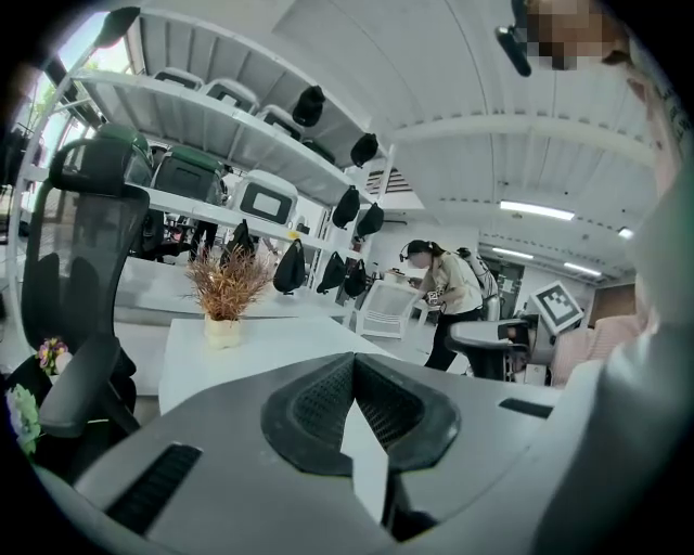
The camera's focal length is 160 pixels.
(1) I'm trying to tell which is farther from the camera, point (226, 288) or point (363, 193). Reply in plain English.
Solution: For point (226, 288) versus point (363, 193), the deeper object is point (363, 193).
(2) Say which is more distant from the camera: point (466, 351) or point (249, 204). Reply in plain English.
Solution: When point (466, 351) and point (249, 204) are compared by camera distance, the farther is point (249, 204).
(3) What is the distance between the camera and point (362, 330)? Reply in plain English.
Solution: The depth at point (362, 330) is 133.4 centimeters.
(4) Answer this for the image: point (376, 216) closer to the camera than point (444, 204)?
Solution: yes
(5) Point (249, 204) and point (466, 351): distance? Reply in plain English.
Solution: Point (466, 351) lies at a distance from point (249, 204) of about 89.8 centimeters.
